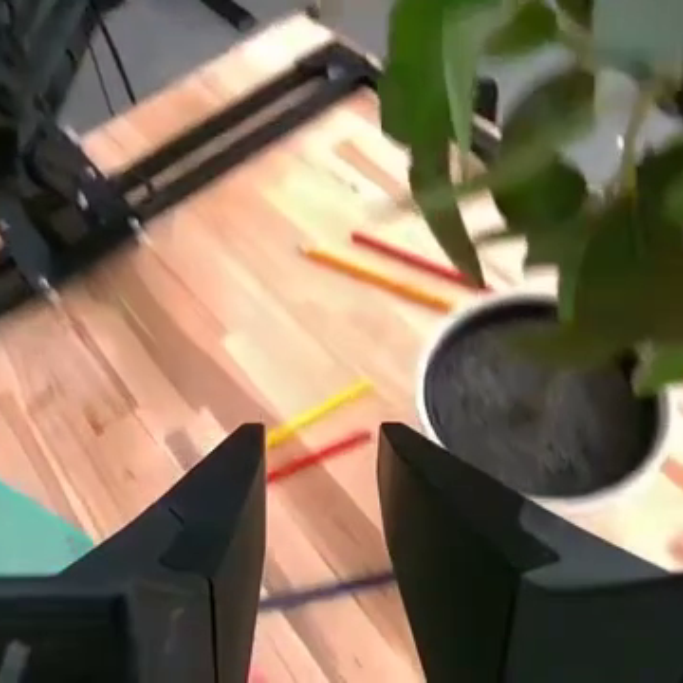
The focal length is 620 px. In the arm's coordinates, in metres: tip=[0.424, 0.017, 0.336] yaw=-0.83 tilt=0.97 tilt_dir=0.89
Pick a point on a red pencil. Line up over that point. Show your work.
Red pencil: at (359, 437)
Where the gripper would land: (404, 669)
Error right in the picture ≈ -0.016 m
Error up in the picture ≈ 0.161 m
Picture right, in the arm's axes = (cos(yaw), sin(yaw)) = (cos(-0.83), sin(-0.83)) = (0.675, -0.738)
Picture up, in the arm's axes = (-sin(yaw), cos(yaw)) = (0.738, 0.675)
Move = error right * picture right + error up * picture up = -0.016 * (0.675, -0.738) + 0.161 * (0.738, 0.675) = (0.108, 0.120) m
New position = tip + move = (0.424, 0.017) + (0.108, 0.120) = (0.532, 0.137) m
Distance to move = sqrt(0.108^2 + 0.120^2) = 0.161 m
Lined up before the move (within 0.02 m)? 0.161 >= 0.02, so no
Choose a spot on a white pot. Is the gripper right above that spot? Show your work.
White pot: at (507, 300)
Where the gripper would land: (404, 669)
Error right in the picture ≈ 0.086 m
Error up in the picture ≈ 0.180 m
Picture right, in the arm's axes = (cos(yaw), sin(yaw)) = (cos(-0.83), sin(-0.83)) = (0.675, -0.738)
Picture up, in the arm's axes = (-sin(yaw), cos(yaw)) = (0.738, 0.675)
Move = error right * picture right + error up * picture up = 0.086 * (0.675, -0.738) + 0.180 * (0.738, 0.675) = (0.191, 0.058) m
New position = tip + move = (0.424, 0.017) + (0.191, 0.058) = (0.615, 0.075) m
Distance to move = sqrt(0.191^2 + 0.058^2) = 0.200 m
Lined up (within 0.02 m)? 0.200 >= 0.02, so no
